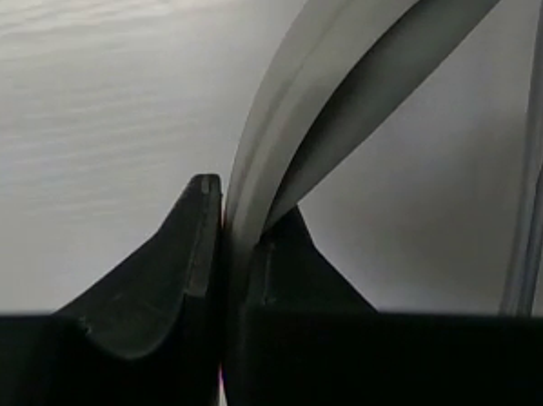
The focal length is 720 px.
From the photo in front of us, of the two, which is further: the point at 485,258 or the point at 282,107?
the point at 485,258

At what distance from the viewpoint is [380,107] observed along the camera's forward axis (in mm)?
110

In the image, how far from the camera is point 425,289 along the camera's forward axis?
0.821ft

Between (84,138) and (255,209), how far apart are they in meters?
0.143

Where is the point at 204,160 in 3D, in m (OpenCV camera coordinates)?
(-0.022, -0.015, 0.238)

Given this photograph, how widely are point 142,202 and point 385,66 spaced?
151mm

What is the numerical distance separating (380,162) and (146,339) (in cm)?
17.3

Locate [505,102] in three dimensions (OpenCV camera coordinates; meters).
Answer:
(0.076, -0.033, 0.229)

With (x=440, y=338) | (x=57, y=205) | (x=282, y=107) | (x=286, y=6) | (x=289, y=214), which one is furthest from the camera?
(x=57, y=205)

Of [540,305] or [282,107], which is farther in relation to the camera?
[540,305]

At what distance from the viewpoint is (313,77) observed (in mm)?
100

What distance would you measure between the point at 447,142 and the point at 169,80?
0.306ft

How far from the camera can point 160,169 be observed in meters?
0.240

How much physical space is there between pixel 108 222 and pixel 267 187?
15.0 centimetres

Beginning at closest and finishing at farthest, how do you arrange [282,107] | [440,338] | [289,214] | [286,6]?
[440,338] → [282,107] → [289,214] → [286,6]

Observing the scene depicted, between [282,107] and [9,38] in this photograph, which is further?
[9,38]

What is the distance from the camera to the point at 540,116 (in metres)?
0.230

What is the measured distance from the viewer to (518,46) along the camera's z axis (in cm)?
22.3

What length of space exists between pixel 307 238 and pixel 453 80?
13.6cm

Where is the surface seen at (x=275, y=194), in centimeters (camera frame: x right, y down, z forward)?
(0.1, -0.1, 10.9)

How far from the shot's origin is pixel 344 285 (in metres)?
0.093

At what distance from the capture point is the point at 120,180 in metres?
0.241

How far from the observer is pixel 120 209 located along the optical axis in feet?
0.801
